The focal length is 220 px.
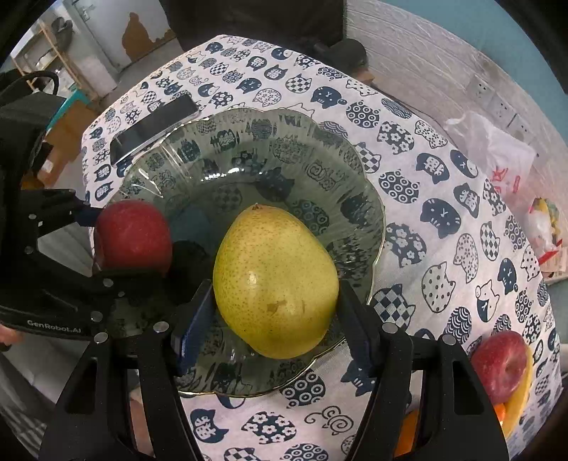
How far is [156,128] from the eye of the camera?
273mm

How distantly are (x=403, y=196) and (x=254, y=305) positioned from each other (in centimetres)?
16.5

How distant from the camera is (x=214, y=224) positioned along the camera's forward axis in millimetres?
208

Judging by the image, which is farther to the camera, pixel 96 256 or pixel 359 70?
pixel 359 70

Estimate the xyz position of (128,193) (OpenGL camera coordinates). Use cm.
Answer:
(-15.0, 3.7, -18.7)

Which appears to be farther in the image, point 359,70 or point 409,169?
point 359,70

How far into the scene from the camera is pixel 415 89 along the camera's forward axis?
0.526 meters

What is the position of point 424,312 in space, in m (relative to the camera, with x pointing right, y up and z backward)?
(0.117, -0.064, -0.132)

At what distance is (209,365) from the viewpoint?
151 mm

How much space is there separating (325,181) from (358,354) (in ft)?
0.538

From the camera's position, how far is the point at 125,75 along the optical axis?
1.315 meters

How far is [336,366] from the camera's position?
5.05 inches

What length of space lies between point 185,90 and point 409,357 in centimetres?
43.3

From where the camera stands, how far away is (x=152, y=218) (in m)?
0.147

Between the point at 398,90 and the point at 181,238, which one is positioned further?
the point at 398,90

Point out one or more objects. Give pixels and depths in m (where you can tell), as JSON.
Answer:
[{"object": "yellow bowl", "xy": [520, 396]}, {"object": "white plastic bag", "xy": [497, 152]}, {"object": "apple", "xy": [132, 235], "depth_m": 0.131}, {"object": "yellow-green pear", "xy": [275, 283], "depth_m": 0.088}]

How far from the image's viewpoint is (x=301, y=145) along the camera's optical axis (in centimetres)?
21.8

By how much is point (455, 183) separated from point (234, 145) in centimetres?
24.4
